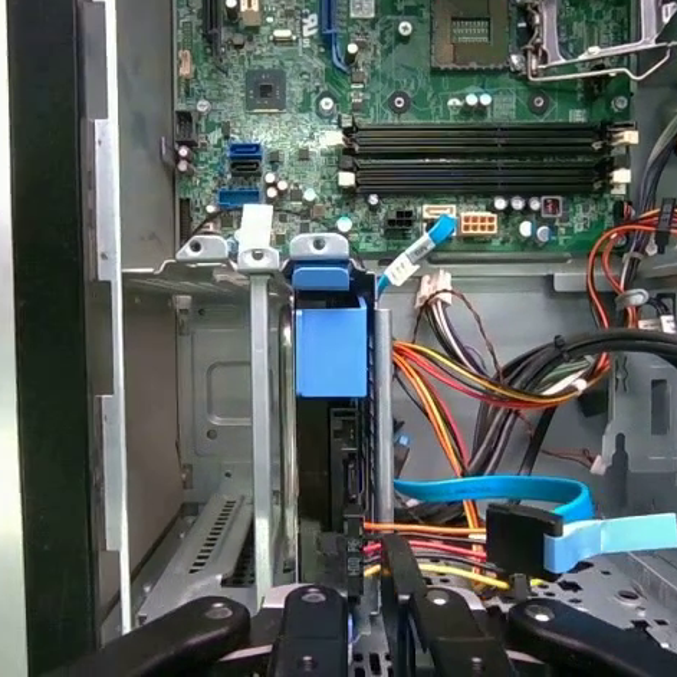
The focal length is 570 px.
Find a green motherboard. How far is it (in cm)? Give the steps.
Location: (371, 108)
Opposite edges: (176, 121), (627, 121)
Size in the image = 627 − 176 = 451 px
True size ≈ 24.2 cm
Depth = focal length × true size ÷ size in the image = 570 × 24.2 ÷ 451 = 30.6 cm
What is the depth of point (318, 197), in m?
0.306
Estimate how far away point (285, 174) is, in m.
0.306
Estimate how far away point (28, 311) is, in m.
0.152
